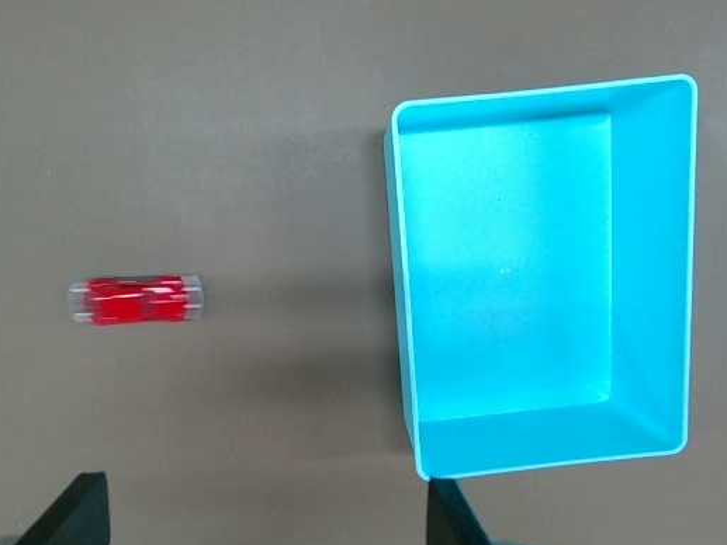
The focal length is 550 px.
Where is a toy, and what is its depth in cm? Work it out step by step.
Position in the image: (134, 304)
Edge pixels: (69, 303), (203, 297)
Span in pixels = sqrt((203 - 69)^2 + (303 - 297)^2) = 134 px
Actual span ≈ 13.4 cm
Distance = focal length * actual span / span in pixels = 550 * 13.4 / 134 = 55.0 cm
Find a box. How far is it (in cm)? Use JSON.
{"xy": [650, 263], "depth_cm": 49.7}
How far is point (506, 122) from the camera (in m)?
0.519
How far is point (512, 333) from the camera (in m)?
0.557
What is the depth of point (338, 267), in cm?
54.2
